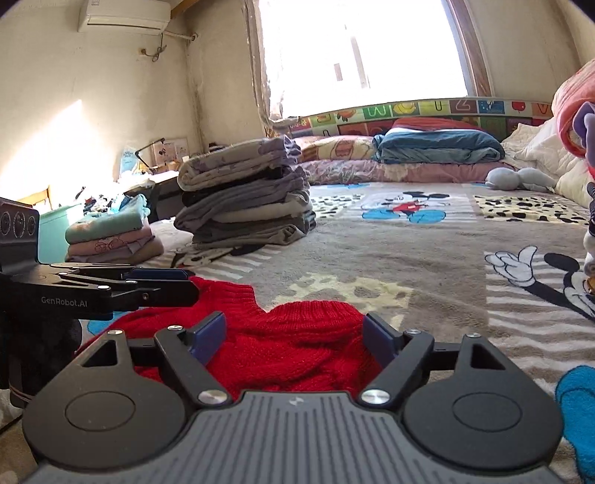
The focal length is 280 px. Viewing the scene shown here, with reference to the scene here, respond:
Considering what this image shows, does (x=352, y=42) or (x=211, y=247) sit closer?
(x=211, y=247)

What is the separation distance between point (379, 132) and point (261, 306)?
1501 millimetres

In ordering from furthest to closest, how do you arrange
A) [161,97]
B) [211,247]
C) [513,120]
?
[161,97] → [513,120] → [211,247]

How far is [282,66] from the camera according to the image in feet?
5.220

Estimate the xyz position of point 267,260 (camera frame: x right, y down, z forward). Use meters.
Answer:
(-0.039, 0.014, 0.414)

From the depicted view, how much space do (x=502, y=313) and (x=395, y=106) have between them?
58.89 inches

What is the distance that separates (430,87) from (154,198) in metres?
1.741

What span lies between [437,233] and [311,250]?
20.6 centimetres

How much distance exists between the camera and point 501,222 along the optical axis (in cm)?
40.1

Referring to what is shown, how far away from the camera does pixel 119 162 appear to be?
1601 millimetres

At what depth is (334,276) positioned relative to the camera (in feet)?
1.089

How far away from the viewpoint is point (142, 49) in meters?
1.586

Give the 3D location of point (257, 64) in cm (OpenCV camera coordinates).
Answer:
(-24.5, -125.5, 155.4)

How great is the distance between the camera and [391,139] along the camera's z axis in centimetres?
106.4

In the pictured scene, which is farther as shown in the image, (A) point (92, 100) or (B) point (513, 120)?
(A) point (92, 100)

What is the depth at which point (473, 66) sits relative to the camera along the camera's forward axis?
3.420 ft

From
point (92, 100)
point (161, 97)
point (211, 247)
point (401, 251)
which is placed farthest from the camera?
point (161, 97)

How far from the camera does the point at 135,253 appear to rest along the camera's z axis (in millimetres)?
520

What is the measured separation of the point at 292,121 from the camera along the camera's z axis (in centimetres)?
161.6

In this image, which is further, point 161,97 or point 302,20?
point 161,97

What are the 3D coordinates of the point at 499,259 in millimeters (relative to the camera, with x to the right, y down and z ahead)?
(259, 10, 280)

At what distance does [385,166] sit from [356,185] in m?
0.167

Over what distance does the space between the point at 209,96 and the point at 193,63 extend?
1.401 ft
